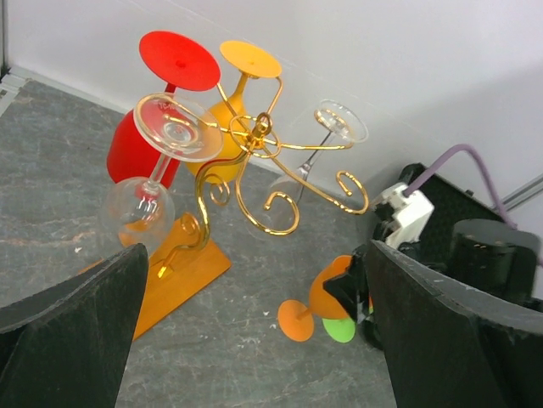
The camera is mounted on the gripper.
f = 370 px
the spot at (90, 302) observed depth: 9.5 cm
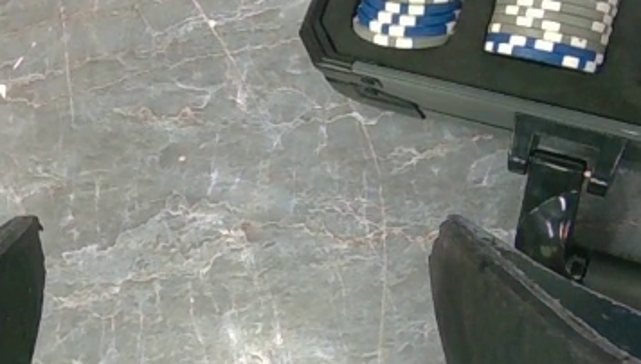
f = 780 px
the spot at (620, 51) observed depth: 26.6 cm
